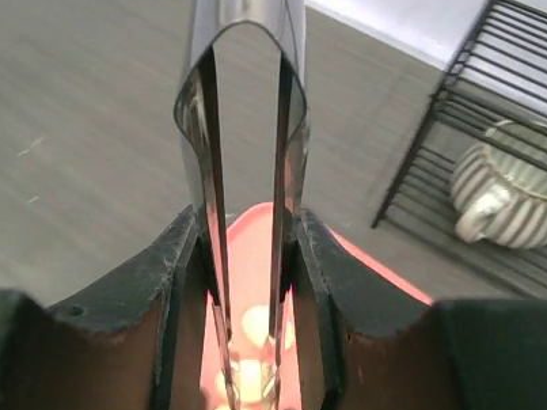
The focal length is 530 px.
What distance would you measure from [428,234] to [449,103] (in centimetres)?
16.9

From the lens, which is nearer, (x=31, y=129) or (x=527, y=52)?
(x=31, y=129)

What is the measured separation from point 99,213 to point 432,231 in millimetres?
289

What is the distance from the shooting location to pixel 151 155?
0.489m

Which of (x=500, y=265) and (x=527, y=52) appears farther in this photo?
(x=527, y=52)

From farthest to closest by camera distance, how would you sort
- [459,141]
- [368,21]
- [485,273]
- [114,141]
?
1. [368,21]
2. [459,141]
3. [114,141]
4. [485,273]

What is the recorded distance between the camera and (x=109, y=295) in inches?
3.21

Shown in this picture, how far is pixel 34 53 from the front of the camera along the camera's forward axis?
0.549 meters

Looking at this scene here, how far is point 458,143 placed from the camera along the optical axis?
21.46 inches

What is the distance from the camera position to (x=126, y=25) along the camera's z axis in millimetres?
595

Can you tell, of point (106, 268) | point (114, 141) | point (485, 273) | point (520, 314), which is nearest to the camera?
point (520, 314)

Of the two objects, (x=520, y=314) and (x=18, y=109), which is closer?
(x=520, y=314)

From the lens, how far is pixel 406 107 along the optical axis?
1.870 feet

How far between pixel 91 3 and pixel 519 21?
0.482 meters

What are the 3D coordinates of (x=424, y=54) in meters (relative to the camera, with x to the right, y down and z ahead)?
(0.182, -0.181, 0.631)

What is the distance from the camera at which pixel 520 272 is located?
0.460m

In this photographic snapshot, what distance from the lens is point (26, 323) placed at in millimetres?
38

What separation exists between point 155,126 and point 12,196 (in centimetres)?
14.2

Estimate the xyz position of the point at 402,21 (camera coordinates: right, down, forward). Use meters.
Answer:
(0.159, -0.227, 0.643)

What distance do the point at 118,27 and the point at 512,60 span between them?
17.65 inches

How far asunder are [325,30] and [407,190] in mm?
249

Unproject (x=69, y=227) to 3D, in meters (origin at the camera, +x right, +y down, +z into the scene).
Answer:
(-0.167, 0.018, 0.434)

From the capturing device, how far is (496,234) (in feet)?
1.406
